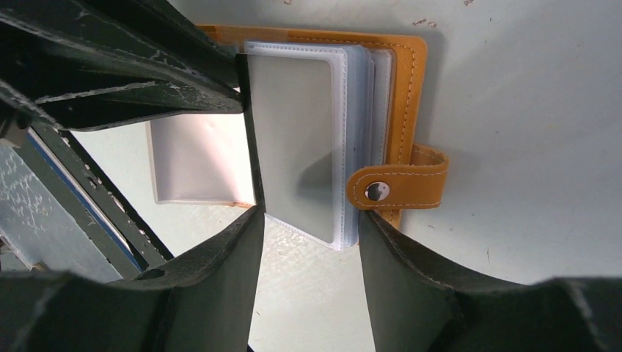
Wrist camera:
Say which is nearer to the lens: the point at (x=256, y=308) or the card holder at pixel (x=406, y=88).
The card holder at pixel (x=406, y=88)
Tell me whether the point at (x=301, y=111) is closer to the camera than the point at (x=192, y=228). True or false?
True
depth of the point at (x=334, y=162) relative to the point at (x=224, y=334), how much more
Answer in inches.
2.1 inches
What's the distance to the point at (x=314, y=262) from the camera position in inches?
8.0 inches
